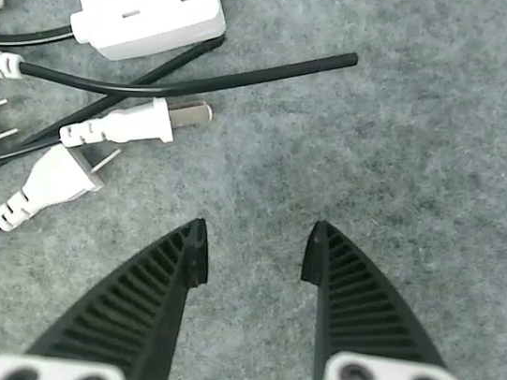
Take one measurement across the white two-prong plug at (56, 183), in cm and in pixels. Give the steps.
Physical size ≈ 1.9 cm
Edges: (43, 155), (64, 201)
Apparent size = sqrt((64 - 43)^2 + (201 - 155)^2) = 51 px
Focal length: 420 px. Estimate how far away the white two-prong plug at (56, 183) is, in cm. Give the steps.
Distance from the camera = focal length * physical size / apparent size = 420 * 1.9 / 51 = 15.6 cm
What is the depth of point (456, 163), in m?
0.160
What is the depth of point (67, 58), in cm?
17.1
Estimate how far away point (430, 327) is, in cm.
15.7
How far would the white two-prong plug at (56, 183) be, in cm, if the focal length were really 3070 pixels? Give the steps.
Distance from the camera = focal length * physical size / apparent size = 3070 * 1.9 / 51 = 114.4 cm
